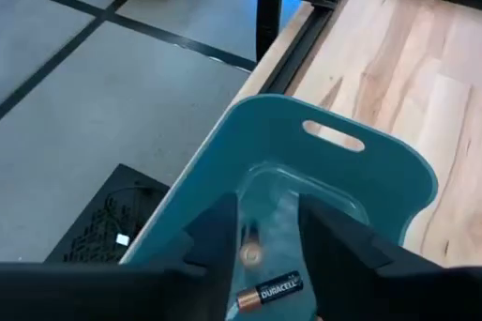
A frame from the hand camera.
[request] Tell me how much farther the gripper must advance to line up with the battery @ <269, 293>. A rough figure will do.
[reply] around 3 inches
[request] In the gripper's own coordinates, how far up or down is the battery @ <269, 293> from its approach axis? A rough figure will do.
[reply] 5 inches down
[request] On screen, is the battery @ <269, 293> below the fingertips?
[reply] yes
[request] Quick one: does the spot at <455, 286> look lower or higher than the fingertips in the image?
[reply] lower
